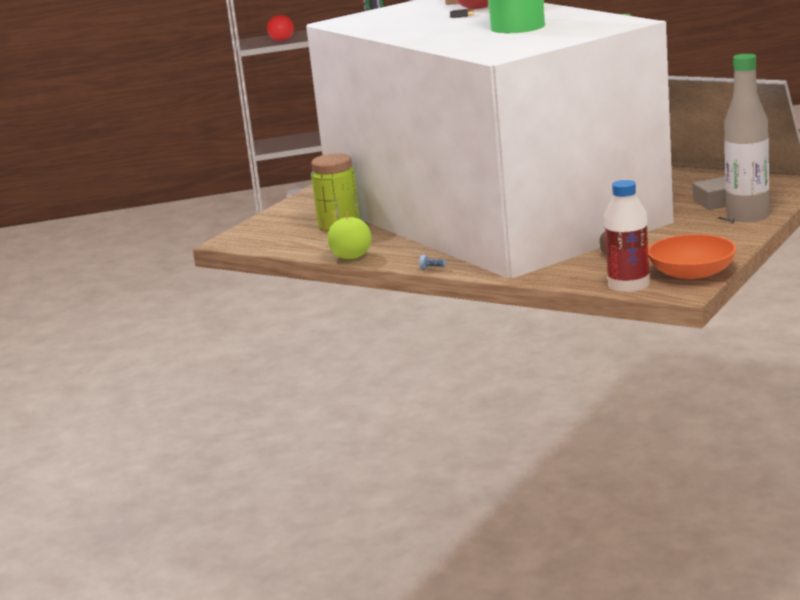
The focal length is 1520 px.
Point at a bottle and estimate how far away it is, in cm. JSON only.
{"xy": [626, 239], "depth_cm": 192.1}
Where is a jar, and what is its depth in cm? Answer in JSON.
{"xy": [334, 189], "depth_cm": 225.8}
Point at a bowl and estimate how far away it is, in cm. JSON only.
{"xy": [692, 255], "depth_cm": 202.0}
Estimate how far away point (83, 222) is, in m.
4.627
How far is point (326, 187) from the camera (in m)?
2.259
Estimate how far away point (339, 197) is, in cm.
226.4
